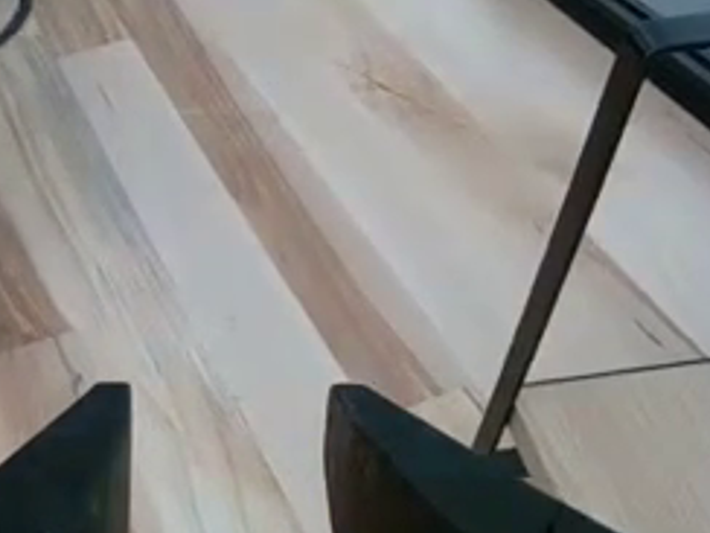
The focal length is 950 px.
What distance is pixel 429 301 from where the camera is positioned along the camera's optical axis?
1.328ft

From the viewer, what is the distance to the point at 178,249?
1.346 feet

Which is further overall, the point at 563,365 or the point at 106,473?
the point at 563,365

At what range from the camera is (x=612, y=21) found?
0.533 meters

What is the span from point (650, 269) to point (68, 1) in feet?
1.120

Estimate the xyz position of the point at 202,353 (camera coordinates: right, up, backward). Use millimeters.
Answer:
(-61, -35, -374)

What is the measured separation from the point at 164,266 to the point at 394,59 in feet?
0.616

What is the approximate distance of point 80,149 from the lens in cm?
44.7

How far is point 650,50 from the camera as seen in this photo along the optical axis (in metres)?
0.222

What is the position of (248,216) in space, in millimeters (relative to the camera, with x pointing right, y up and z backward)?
(-49, 22, -427)

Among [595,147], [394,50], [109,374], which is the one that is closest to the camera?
[595,147]

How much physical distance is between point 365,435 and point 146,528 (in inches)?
9.86

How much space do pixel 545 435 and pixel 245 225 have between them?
0.170 meters

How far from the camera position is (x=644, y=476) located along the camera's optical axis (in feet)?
1.007

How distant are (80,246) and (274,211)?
8.9cm

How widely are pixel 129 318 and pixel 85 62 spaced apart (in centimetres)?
18.3

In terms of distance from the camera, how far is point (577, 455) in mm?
309

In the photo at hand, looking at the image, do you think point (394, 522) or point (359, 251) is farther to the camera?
point (359, 251)

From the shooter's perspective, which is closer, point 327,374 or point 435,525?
point 435,525

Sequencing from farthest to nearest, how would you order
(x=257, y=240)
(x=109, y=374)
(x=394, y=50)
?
(x=394, y=50), (x=257, y=240), (x=109, y=374)

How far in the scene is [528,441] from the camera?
31.3 cm

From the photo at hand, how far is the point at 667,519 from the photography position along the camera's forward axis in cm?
29.8

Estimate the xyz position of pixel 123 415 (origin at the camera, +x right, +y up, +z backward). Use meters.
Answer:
(-0.023, -0.015, -0.094)
